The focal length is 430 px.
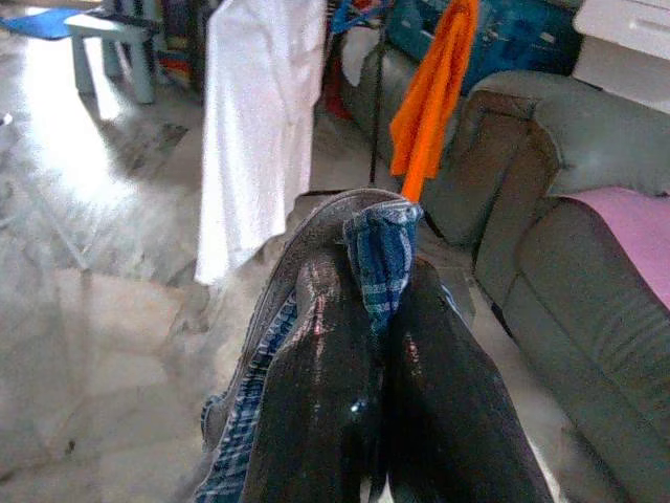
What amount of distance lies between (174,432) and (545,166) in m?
0.893

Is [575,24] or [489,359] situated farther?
[575,24]

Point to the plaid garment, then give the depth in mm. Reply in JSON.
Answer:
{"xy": [381, 248], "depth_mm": 67}

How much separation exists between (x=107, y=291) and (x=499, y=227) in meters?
0.919

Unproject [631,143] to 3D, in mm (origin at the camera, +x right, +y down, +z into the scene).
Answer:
(617, -225, 900)

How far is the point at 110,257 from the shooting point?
103.8cm

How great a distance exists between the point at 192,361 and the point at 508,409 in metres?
0.918

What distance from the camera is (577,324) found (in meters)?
0.836

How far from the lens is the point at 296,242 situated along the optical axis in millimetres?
120

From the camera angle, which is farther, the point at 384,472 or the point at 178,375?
the point at 178,375

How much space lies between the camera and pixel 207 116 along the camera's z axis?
754mm

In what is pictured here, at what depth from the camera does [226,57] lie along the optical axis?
0.709 m

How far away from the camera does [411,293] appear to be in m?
0.071

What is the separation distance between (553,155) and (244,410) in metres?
0.898

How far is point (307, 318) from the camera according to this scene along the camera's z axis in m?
0.066

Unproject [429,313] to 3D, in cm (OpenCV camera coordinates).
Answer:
(1.4, 1.0, 6.7)

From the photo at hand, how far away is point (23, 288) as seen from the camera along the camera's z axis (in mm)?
938

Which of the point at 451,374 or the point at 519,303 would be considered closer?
the point at 451,374
